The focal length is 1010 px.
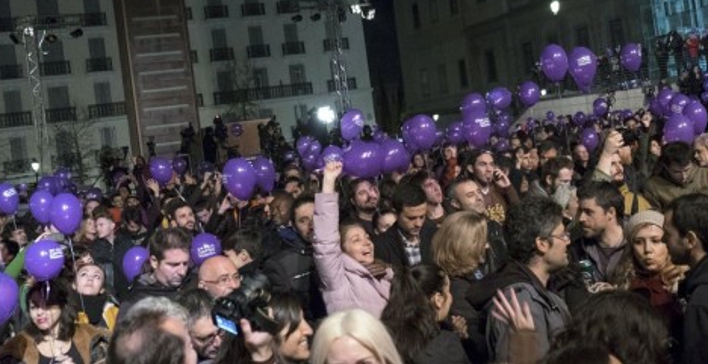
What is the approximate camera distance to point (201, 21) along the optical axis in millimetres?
56389

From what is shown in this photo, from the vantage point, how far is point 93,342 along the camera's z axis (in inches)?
189

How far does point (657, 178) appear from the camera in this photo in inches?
263

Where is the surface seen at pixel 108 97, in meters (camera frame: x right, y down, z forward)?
(-13.18, -4.54, 54.68)

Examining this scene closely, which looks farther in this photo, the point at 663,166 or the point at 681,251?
the point at 663,166

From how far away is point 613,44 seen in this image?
4017 centimetres

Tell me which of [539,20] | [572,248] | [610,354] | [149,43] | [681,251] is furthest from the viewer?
[539,20]

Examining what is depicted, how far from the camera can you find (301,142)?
14.6 meters

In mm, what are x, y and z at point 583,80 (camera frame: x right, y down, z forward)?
(2812, -1244, 12349)

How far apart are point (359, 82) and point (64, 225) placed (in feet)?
166

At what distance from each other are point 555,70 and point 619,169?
5.09 m

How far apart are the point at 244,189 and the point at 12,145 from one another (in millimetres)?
47000

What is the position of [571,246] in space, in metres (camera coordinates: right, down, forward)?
(1.18, 0.35, 5.45)

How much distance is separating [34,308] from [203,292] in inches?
45.6

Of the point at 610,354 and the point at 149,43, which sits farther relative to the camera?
the point at 149,43

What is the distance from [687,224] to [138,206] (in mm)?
8002

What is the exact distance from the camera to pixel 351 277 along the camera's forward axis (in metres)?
4.99

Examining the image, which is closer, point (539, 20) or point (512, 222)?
point (512, 222)

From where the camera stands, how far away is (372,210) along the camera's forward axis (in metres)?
7.12

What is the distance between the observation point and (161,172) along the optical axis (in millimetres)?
13347

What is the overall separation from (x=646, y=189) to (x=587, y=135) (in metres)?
6.71

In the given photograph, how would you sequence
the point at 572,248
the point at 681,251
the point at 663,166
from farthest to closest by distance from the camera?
the point at 663,166
the point at 572,248
the point at 681,251

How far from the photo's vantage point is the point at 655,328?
3.12 m
